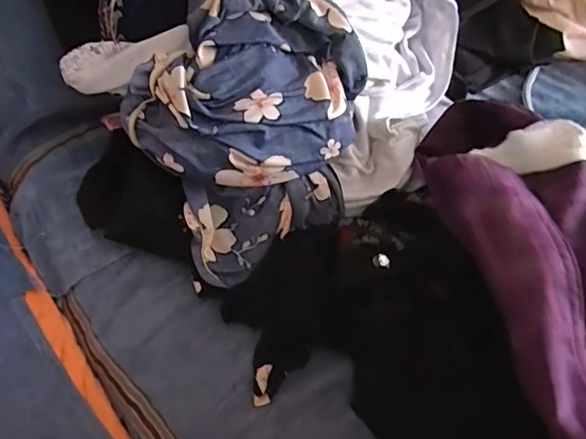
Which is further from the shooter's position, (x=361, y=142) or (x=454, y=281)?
(x=361, y=142)

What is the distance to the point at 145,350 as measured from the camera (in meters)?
0.40

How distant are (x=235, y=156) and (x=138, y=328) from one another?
16.9 cm

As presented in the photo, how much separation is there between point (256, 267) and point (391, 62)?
241 millimetres

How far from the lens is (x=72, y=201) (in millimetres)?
448

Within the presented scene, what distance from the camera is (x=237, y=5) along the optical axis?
375mm

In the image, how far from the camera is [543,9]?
2.098 ft

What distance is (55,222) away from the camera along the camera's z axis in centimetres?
44.0

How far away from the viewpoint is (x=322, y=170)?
0.41 m

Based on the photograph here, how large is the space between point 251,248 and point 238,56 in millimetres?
152

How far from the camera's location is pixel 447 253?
35.1 cm

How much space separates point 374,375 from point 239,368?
104 millimetres

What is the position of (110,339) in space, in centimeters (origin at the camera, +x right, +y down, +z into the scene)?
(-15.8, 10.3, 40.6)

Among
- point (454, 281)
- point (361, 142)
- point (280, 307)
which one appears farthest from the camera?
point (361, 142)

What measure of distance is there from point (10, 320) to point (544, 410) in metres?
0.40

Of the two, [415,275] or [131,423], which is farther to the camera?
[131,423]

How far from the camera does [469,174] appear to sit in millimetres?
341

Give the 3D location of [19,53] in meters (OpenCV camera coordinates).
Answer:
(-0.265, -0.161, 0.450)

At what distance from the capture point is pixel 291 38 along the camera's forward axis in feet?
1.29

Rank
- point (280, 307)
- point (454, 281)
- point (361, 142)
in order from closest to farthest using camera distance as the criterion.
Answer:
point (454, 281)
point (280, 307)
point (361, 142)

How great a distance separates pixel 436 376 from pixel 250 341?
0.469 feet

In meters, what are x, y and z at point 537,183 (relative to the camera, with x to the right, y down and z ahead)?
(0.181, -0.027, 0.372)

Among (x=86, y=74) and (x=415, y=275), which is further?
(x=86, y=74)
